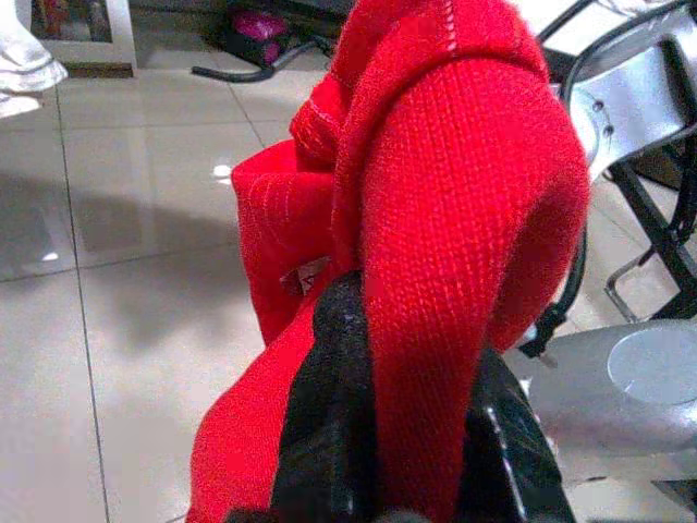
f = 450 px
Point (x=442, y=323) appears at a camera distance of 5.5 centimetres.
Relative to the camera, point (x=636, y=421) sits at a depth of 24.1 centimetres.
Weighing point (x=65, y=20) against point (x=53, y=350) for camera distance, the nearer is point (x=53, y=350).
Taking point (x=365, y=120) as the reference, point (x=285, y=227) is farther away by 5.2 centimetres.
The z-distance from the camera to point (x=297, y=382) is 6.6 centimetres.
The distance of point (x=65, y=20) from point (x=365, y=120) is about 156.4 centimetres.
